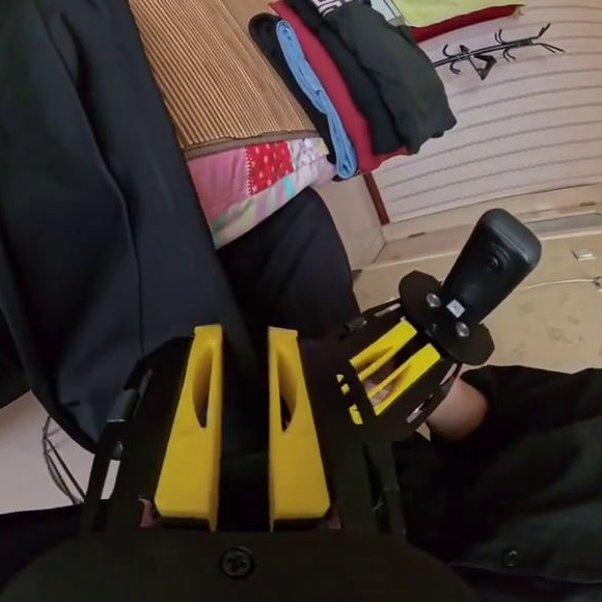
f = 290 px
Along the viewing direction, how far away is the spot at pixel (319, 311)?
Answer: 15.3in
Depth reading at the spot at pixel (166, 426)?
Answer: 2.8in
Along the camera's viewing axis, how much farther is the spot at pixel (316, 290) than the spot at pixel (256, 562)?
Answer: 14.1in
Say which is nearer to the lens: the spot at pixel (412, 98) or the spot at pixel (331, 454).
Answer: the spot at pixel (331, 454)
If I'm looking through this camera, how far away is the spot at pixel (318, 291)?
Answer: 15.6in
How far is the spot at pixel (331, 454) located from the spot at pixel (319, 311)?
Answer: 12.6in
